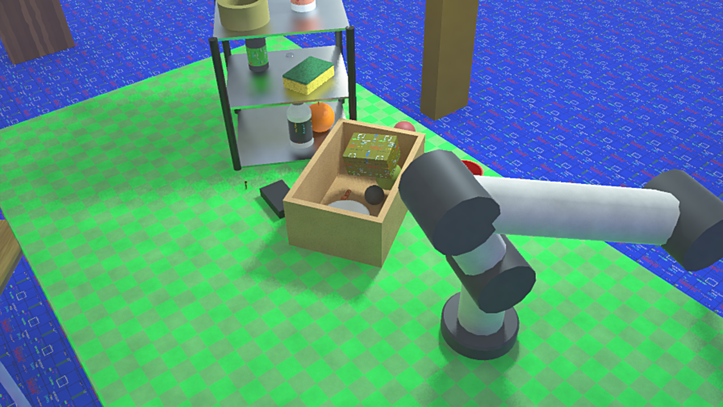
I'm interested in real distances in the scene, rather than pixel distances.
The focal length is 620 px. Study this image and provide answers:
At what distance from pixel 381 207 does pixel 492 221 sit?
20.81 inches

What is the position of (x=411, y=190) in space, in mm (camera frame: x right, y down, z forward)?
(68, -17, 846)

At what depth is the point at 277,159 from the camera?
1474 mm

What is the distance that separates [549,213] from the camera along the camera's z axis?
2.732ft

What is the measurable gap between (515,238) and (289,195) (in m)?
0.468

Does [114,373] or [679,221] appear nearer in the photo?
[679,221]

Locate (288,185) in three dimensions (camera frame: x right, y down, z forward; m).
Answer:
(-0.166, -0.041, 1.408)

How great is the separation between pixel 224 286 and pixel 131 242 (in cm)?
24.5

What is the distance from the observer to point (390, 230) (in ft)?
3.996

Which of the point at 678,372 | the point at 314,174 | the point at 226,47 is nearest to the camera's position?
the point at 678,372

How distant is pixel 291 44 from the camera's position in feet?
6.340

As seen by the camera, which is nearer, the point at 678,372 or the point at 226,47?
the point at 678,372

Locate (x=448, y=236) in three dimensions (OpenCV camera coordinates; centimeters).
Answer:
(11.4, 4.3, 81.4)

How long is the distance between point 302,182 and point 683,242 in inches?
26.95

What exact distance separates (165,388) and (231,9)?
730mm

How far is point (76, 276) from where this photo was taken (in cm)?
120.9

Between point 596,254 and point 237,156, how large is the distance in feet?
2.647

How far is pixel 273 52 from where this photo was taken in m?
1.539

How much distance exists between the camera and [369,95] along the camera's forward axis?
1.693 metres

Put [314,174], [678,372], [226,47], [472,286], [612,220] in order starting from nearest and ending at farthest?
1. [612,220]
2. [472,286]
3. [678,372]
4. [314,174]
5. [226,47]

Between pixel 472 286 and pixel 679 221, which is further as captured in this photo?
pixel 472 286

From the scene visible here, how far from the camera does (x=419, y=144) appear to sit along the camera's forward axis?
1312 millimetres

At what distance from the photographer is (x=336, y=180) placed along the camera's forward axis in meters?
1.413
